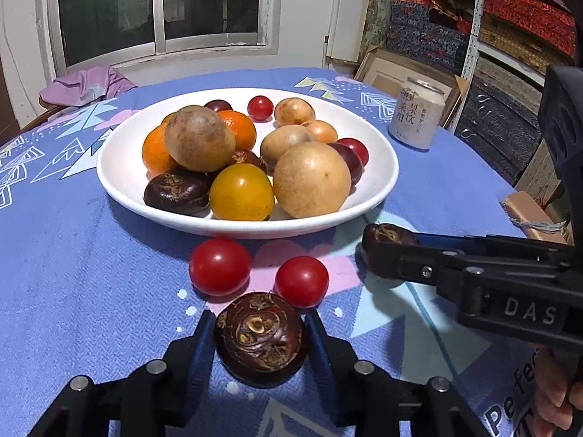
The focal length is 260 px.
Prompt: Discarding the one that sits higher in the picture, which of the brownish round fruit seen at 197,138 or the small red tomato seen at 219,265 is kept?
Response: The small red tomato.

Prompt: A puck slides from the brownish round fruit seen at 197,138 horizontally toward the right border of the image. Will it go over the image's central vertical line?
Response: Yes.

